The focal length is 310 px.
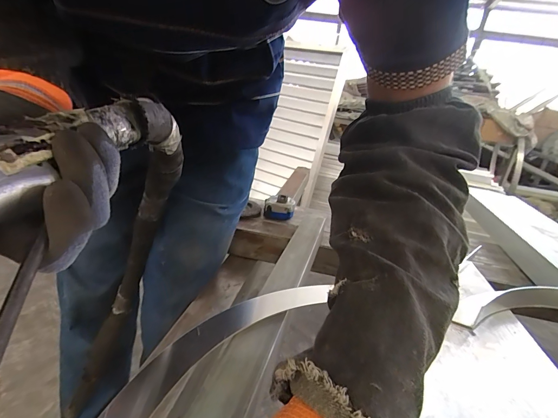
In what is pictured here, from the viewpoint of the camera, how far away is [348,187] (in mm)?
254

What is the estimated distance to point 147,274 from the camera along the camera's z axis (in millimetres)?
497

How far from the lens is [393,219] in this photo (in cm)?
20.6

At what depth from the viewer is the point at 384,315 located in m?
0.16

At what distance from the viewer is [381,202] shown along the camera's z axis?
216 millimetres

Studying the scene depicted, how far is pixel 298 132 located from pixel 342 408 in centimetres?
224.3

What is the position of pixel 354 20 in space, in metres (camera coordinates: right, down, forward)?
(0.059, -0.146, 0.242)

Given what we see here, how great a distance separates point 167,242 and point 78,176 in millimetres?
302

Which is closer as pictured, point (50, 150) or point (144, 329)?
point (50, 150)

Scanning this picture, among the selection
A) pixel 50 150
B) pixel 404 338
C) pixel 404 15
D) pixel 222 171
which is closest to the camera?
pixel 404 338

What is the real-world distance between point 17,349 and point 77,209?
120.6 centimetres

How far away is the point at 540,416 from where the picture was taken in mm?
240

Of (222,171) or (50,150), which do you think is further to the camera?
(222,171)

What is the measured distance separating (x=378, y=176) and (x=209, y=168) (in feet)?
0.95

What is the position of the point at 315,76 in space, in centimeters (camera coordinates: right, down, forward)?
(25.6, -94.7, 222.4)

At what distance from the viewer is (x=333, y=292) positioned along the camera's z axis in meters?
0.19

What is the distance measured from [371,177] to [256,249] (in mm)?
407

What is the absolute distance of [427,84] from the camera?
23.2 cm

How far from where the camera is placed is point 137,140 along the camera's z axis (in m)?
0.27

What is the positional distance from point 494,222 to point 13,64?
0.88 m

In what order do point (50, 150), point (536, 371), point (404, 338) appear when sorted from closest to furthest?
1. point (404, 338)
2. point (50, 150)
3. point (536, 371)

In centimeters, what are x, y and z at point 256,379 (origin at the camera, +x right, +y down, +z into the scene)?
(-1.8, 13.6, 24.9)

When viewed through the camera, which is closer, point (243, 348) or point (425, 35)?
point (425, 35)
